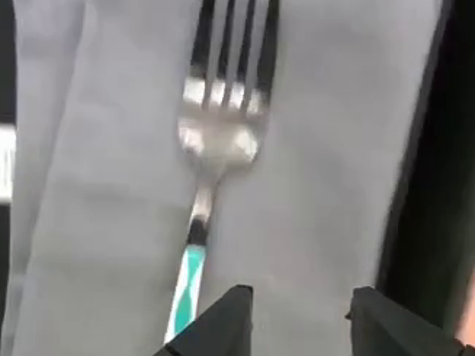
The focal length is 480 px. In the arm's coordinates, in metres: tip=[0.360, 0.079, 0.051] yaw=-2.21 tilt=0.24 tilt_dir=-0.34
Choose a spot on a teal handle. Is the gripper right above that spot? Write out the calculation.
Teal handle: pixel (186, 288)
Where the gripper would land: (309, 269)
Gap right in the image ≈ -0.041 m
Gap up in the image ≈ -0.005 m
Image right, in the arm's axes = (cos(yaw), sin(yaw)) = (cos(-2.21), sin(-2.21)) = (-0.597, -0.803)
Image up, in the arm's axes = (-sin(yaw), cos(yaw)) = (0.803, -0.597)
Move = gap right * image right + gap up * image up = -0.041 * (-0.597, -0.803) + (-0.005) * (0.803, -0.597) = (0.020, 0.036) m
New position = tip + move = (0.360, 0.079) + (0.020, 0.036) = (0.380, 0.115) m
Length of the move = sqrt(0.020^2 + 0.036^2) = 0.041 m
Lined up (within 0.02 m)? 0.041 >= 0.02, so no
